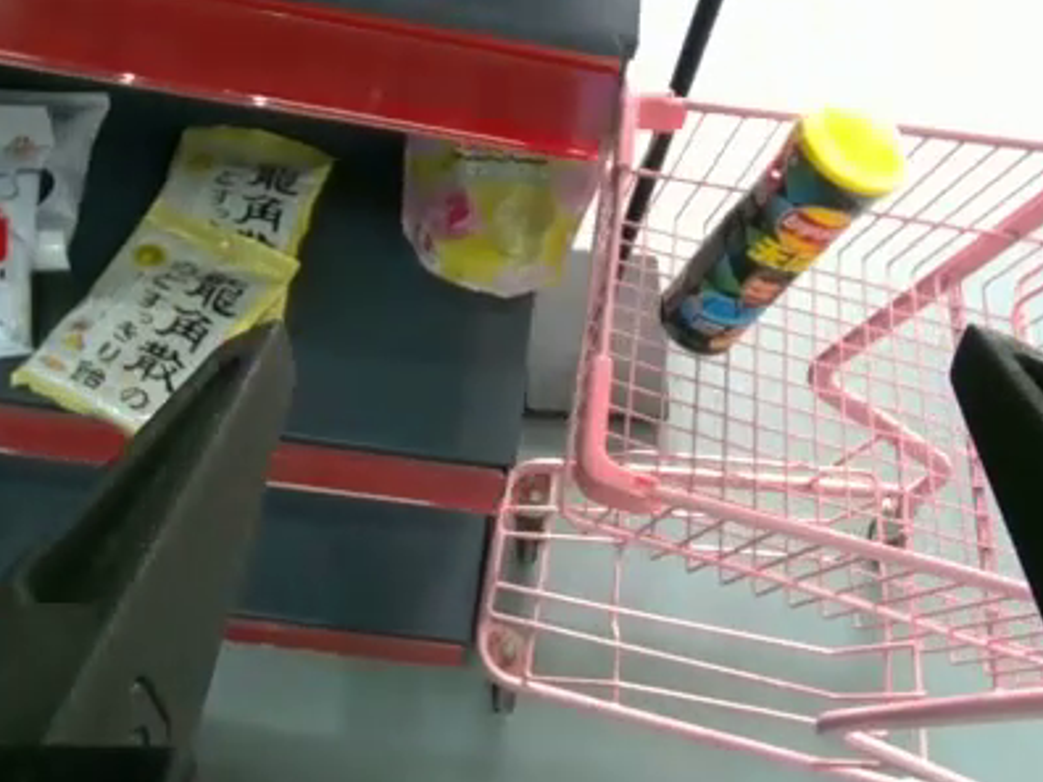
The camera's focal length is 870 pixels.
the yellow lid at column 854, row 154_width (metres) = 0.064
